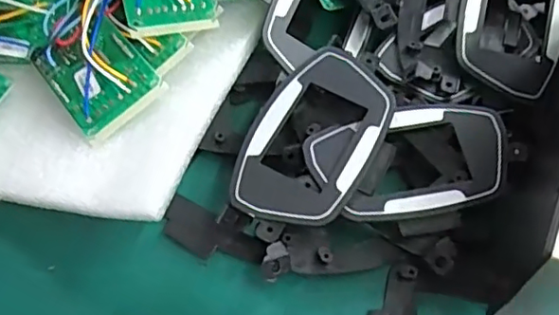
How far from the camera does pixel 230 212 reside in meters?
0.296

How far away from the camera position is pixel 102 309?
0.932 ft

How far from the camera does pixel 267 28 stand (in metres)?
0.333

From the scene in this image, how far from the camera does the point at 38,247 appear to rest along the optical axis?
11.74 inches

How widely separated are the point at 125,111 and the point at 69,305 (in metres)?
0.100

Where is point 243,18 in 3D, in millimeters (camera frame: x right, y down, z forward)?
(-21, -80, 343)

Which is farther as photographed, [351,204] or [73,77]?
[73,77]

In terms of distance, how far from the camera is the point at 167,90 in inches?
12.33

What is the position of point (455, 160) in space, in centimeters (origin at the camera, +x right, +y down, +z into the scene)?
(9.2, 0.2, 30.9)

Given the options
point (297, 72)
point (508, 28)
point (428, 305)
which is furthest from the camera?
point (508, 28)

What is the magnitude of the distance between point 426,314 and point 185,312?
0.377 ft

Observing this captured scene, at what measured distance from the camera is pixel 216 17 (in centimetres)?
33.8

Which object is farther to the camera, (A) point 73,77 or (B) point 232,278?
(A) point 73,77

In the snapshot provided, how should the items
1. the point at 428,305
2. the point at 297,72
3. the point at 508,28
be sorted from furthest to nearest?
1. the point at 508,28
2. the point at 297,72
3. the point at 428,305

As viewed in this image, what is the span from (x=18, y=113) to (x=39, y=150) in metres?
0.031

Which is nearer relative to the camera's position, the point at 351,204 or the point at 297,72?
the point at 351,204

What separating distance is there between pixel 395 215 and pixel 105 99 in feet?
0.533

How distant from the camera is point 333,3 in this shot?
37.0cm

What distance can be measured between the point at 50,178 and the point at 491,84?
0.240 meters

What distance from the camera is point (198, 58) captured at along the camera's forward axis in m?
0.326

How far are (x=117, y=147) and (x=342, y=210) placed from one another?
0.117 metres

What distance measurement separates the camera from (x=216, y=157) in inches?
13.02

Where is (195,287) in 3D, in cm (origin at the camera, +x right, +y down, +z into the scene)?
(-4.1, 6.3, 28.9)
